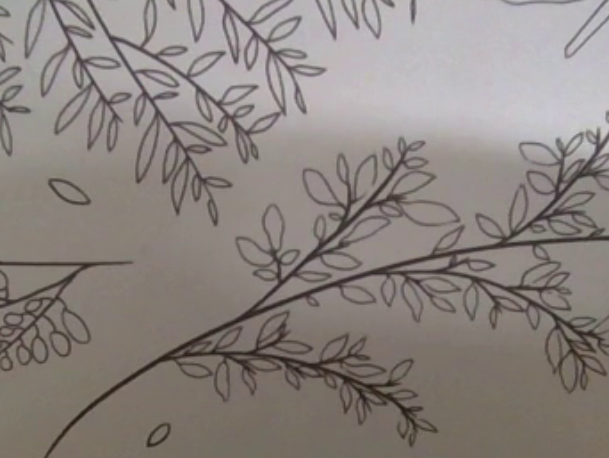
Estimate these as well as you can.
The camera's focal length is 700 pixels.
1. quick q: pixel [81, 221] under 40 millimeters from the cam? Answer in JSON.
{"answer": false}
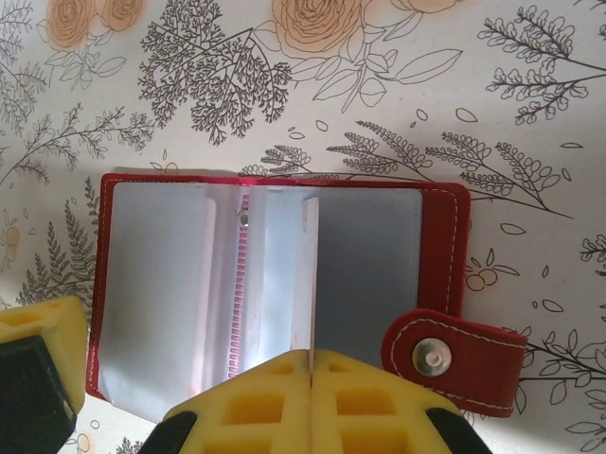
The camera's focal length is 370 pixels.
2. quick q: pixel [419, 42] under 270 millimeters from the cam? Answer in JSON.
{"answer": true}
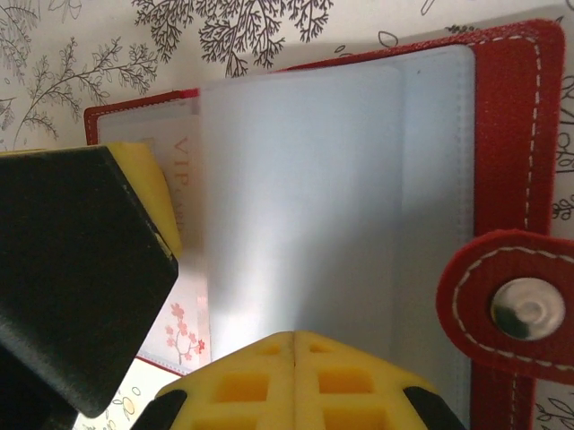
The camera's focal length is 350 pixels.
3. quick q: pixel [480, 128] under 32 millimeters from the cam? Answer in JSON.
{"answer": false}
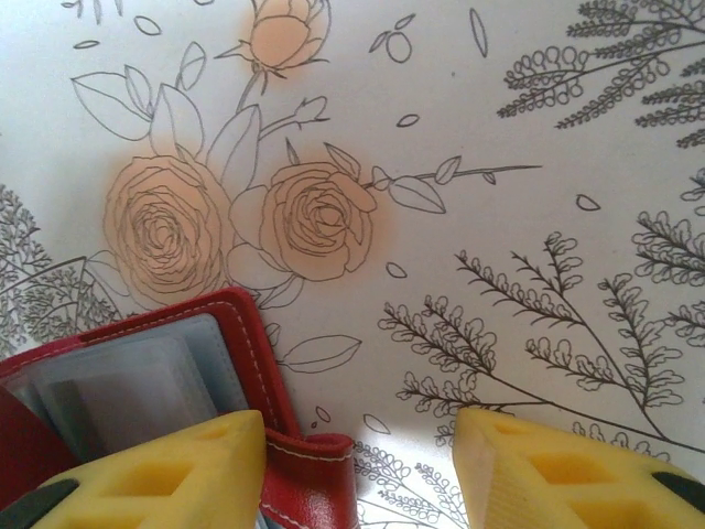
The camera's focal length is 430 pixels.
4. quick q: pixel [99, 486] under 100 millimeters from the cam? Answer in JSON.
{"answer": true}
